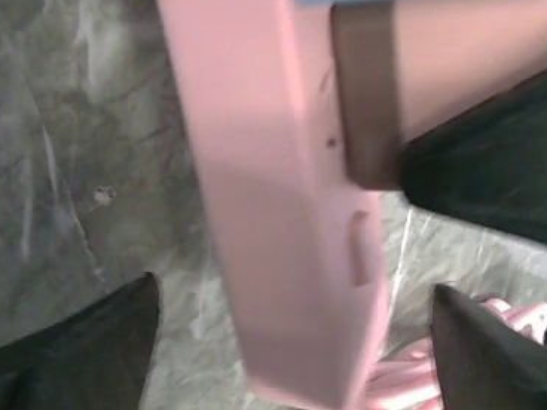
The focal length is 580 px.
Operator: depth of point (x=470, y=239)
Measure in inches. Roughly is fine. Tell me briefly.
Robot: Point (x=470, y=239) sits 12 in from the camera.
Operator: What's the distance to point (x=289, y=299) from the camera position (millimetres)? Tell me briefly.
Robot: Relative to the camera, point (x=289, y=299) sits at a depth of 127 mm.
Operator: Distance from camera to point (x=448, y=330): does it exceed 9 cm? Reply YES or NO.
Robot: YES
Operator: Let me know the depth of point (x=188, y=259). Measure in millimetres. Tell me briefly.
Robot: From where the picture was taken, point (x=188, y=259) is about 172 mm away.
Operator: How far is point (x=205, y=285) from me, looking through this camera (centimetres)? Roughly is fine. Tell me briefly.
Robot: The distance between the lens and point (x=205, y=285) is 18 cm.
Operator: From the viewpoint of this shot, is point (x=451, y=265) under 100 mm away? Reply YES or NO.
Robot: NO
